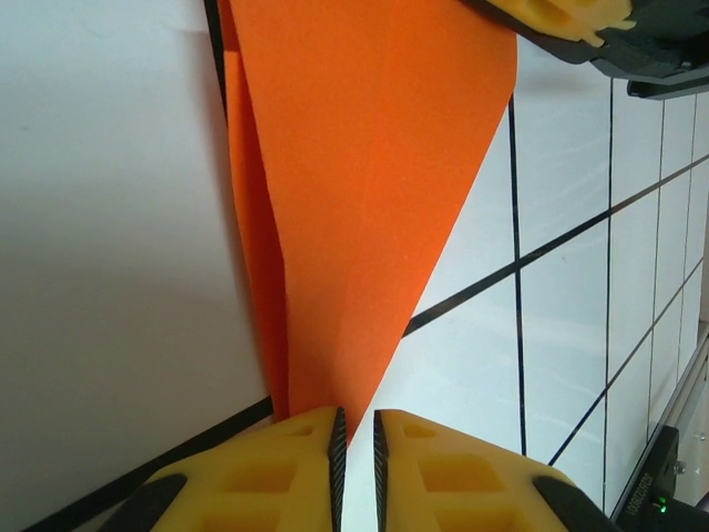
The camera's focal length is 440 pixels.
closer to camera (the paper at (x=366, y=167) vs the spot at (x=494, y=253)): The paper at (x=366, y=167)
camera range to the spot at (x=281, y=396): 0.09 m
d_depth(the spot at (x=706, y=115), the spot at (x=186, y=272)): 0.30 m
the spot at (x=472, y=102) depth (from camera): 0.12 m
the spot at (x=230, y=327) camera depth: 0.08 m
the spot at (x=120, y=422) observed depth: 0.07 m
